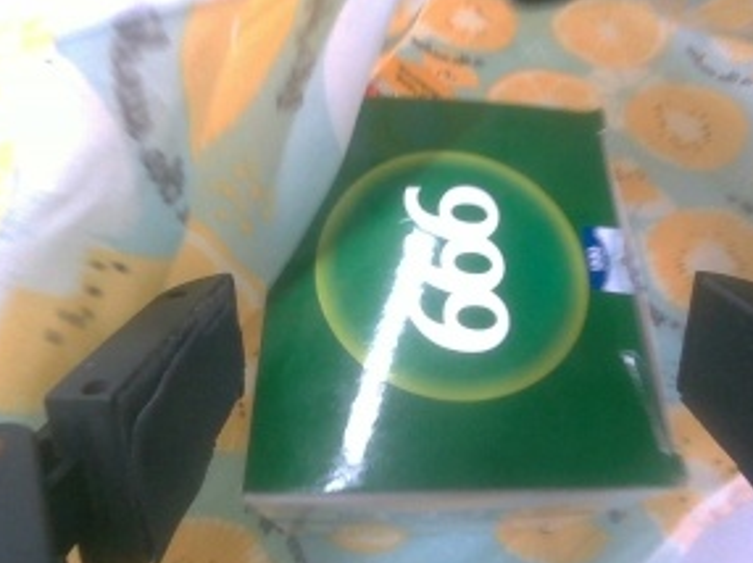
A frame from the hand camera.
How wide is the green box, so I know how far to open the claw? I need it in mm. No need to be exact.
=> 60 millimeters.
